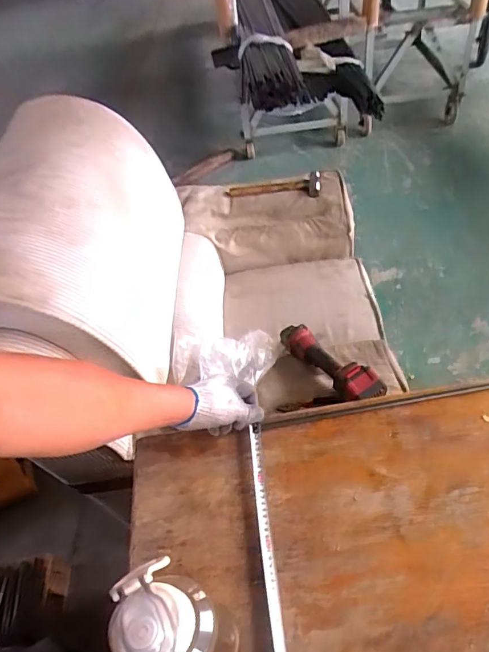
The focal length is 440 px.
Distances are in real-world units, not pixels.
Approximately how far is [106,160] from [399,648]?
1.158 m

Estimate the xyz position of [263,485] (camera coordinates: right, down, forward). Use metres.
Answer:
(0.029, 0.246, 0.657)

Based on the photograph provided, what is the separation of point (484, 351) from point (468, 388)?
113.9 centimetres

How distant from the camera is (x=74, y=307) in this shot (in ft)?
2.827

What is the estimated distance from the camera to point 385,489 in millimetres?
625

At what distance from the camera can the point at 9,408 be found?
44.9 cm

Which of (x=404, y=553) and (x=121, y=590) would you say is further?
(x=404, y=553)

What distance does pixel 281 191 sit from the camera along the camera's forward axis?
1.601 metres

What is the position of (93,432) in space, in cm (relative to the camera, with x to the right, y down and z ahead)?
(-16.8, 12.5, 52.1)

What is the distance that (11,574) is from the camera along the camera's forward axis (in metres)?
1.266

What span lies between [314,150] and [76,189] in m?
1.907

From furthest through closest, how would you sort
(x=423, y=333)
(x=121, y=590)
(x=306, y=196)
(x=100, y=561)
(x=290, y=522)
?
(x=423, y=333), (x=306, y=196), (x=100, y=561), (x=290, y=522), (x=121, y=590)

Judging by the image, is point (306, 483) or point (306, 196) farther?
point (306, 196)

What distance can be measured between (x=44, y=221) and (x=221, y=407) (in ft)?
1.867

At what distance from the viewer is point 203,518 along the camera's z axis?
65.0 centimetres

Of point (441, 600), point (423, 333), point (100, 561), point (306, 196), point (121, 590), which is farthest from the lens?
point (423, 333)

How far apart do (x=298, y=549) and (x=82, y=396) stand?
1.169ft

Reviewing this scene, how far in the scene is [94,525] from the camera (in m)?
1.478

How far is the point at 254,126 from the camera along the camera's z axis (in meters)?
2.631

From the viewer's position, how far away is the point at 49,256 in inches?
35.64

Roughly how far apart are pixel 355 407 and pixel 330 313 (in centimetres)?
71.2

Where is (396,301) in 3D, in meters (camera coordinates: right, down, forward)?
(0.674, -0.102, 1.912)

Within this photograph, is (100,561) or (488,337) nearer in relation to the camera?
(100,561)
